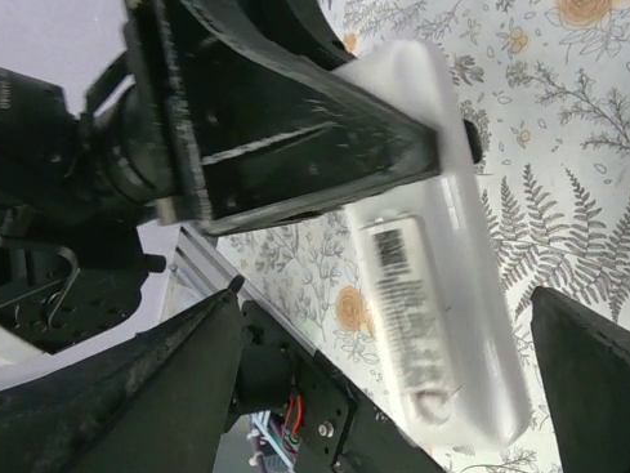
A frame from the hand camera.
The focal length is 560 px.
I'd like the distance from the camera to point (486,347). Somewhere near 17 centimetres.
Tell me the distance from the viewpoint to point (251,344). Estimated at 55 centimetres.
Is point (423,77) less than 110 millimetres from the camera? Nope
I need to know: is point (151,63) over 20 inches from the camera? Nope
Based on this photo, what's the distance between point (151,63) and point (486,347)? Roughly 15 centimetres.
